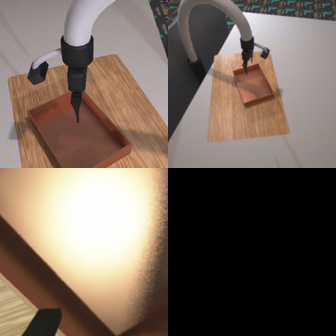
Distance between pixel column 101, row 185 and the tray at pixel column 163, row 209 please 4.9 cm.
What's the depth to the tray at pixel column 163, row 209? 24.2 cm.
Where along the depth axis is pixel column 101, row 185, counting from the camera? 24.2 cm.
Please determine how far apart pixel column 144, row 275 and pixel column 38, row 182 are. 10.6 cm.
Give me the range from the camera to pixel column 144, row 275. 26.6 cm.
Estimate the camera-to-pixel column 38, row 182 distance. 24.8 cm.
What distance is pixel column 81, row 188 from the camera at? 24.5 cm.
